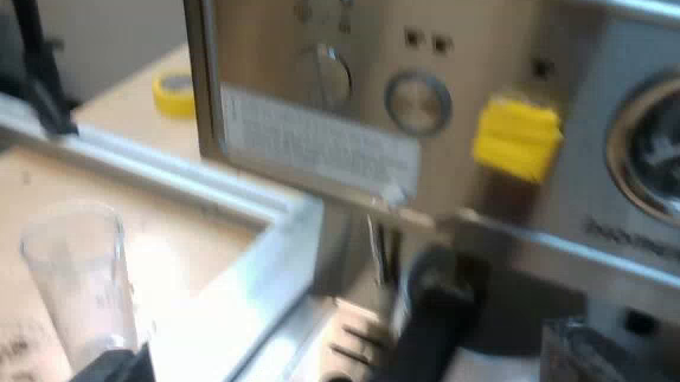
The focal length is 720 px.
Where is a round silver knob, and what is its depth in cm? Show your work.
Pixel: (324, 77)
Endpoints: (313, 47), (334, 109)
Size in the image = √((334 − 313)² + (109 − 47)²) = 65 px
Actual size ≈ 1.9 cm
Depth = focal length × actual size / size in the image = 720 × 1.9 / 65 = 21.0 cm
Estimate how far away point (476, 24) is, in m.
0.18
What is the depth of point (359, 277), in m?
0.41
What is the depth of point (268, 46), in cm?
21.1
